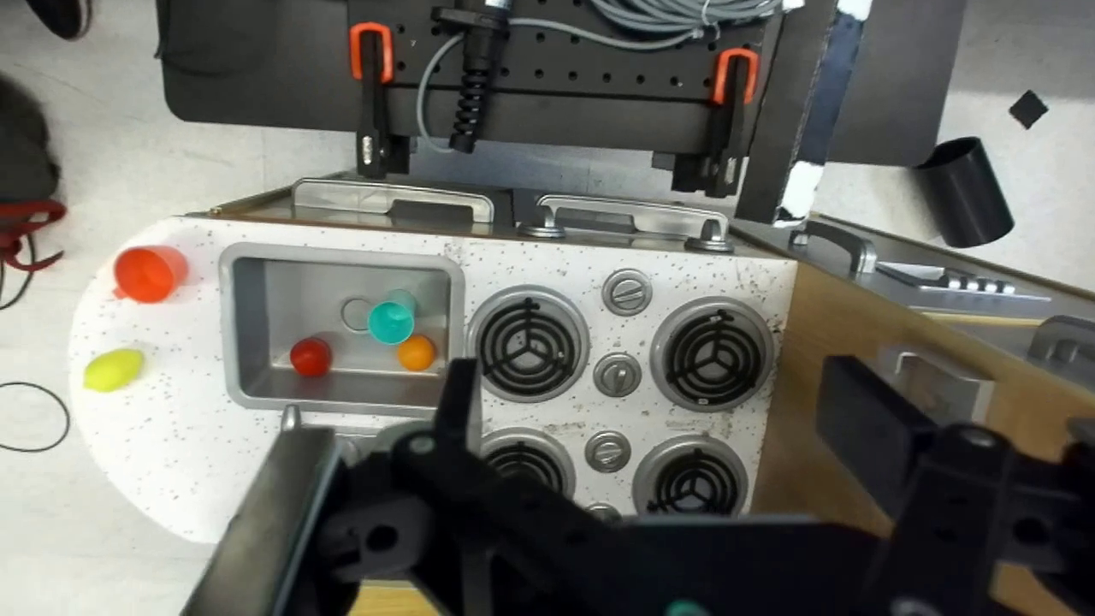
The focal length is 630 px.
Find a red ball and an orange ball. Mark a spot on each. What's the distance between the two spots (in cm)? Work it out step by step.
Red ball: pixel (311, 357), depth ≈ 70.3 cm
Orange ball: pixel (417, 352), depth ≈ 70.3 cm
Gap across the image ≈ 11.9 cm
Depth gap = 70.3 - 70.3 = 0.0 cm
Distance = sqrt(gap across the image^2 + depth gap^2) = sqrt(11.9^2 + 0.0^2) = 11.9 cm
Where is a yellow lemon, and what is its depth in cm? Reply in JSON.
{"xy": [114, 370], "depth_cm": 64.0}
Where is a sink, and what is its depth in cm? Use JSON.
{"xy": [228, 343], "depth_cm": 66.0}
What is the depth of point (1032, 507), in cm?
10.3
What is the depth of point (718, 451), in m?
0.705
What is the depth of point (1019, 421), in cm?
36.6
